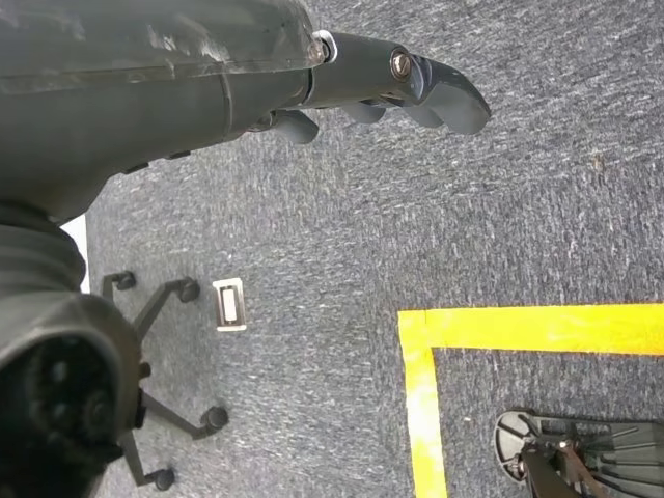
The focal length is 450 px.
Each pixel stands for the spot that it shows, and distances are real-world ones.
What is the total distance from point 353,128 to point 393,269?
25.1cm

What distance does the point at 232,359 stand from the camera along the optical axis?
102.8 cm

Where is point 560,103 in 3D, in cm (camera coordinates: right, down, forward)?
(28.5, -18.2, 53.2)

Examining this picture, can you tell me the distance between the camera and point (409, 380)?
70.2cm

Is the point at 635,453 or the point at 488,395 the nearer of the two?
the point at 635,453

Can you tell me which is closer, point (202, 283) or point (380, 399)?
point (380, 399)

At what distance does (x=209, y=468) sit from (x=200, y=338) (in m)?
0.319

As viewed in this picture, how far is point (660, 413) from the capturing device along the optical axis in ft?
1.546

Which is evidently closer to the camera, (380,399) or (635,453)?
(635,453)

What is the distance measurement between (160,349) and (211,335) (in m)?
0.249

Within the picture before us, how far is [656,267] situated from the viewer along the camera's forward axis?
470mm

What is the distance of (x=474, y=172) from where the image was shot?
0.614 metres

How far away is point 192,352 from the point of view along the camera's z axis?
3.735ft

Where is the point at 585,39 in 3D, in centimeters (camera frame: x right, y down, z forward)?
(30.6, -25.3, 51.0)

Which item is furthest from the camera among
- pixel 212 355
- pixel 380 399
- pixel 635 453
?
pixel 212 355

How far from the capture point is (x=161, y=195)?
3.978 feet

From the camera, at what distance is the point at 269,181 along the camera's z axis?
91.9 centimetres

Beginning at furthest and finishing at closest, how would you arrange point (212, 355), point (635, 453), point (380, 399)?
point (212, 355) > point (380, 399) > point (635, 453)

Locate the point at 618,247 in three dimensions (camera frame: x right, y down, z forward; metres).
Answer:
(0.336, -0.002, 0.495)

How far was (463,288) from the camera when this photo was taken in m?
0.633

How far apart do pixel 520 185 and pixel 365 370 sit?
0.399 m

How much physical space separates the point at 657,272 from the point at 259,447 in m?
0.829

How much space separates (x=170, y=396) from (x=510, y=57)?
44.48 inches
